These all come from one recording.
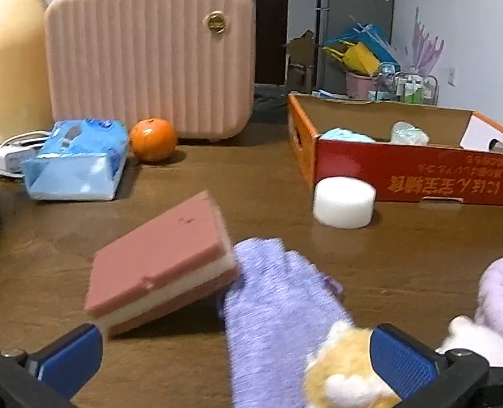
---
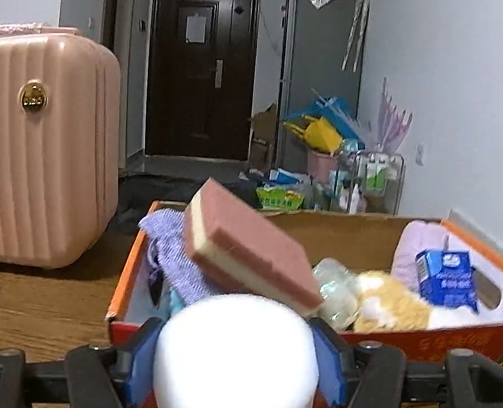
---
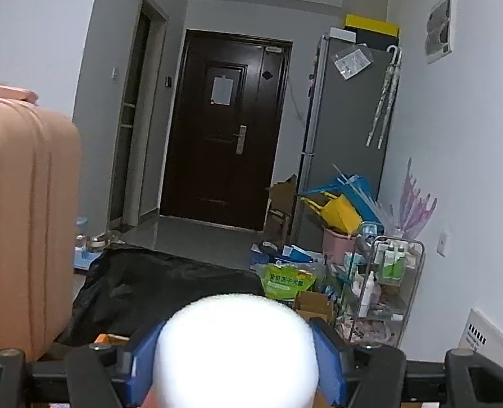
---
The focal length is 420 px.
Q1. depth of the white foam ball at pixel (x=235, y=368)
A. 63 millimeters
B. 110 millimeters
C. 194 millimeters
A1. B. 110 millimeters

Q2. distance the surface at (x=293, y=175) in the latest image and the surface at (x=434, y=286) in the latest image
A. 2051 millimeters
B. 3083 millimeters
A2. B. 3083 millimeters

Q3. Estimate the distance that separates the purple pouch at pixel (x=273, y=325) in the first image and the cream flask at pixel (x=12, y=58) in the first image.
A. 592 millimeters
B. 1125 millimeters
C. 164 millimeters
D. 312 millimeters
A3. A. 592 millimeters

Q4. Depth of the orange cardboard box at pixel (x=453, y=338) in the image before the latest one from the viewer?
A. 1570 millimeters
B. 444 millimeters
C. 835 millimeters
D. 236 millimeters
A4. D. 236 millimeters

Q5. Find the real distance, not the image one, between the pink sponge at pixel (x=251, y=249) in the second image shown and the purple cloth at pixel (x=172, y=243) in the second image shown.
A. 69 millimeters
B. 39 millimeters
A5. A. 69 millimeters

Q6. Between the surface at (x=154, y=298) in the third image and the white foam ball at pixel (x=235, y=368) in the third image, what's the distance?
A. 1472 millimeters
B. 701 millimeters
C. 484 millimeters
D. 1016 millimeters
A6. D. 1016 millimeters

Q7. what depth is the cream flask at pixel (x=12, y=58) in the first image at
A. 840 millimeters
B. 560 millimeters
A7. B. 560 millimeters

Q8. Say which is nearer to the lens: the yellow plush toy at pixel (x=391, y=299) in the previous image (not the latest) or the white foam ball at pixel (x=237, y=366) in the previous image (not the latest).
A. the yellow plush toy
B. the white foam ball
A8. B. the white foam ball

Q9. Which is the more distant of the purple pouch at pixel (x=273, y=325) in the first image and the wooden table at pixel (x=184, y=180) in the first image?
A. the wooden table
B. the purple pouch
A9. A. the wooden table

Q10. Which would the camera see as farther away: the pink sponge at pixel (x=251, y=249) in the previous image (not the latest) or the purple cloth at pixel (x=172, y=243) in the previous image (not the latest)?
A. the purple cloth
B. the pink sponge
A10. A. the purple cloth

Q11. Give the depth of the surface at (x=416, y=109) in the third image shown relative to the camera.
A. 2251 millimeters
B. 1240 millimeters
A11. A. 2251 millimeters

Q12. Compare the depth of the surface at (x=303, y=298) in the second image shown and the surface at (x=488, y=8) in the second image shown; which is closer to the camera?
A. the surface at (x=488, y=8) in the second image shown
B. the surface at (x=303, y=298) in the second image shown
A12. B. the surface at (x=303, y=298) in the second image shown

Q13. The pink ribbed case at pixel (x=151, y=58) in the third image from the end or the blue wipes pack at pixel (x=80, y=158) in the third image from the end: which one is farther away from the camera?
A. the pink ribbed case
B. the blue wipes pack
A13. A. the pink ribbed case

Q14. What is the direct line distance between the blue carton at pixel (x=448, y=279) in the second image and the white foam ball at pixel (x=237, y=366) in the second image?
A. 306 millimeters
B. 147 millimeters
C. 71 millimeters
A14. A. 306 millimeters

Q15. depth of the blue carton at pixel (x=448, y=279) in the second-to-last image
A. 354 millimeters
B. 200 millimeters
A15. A. 354 millimeters

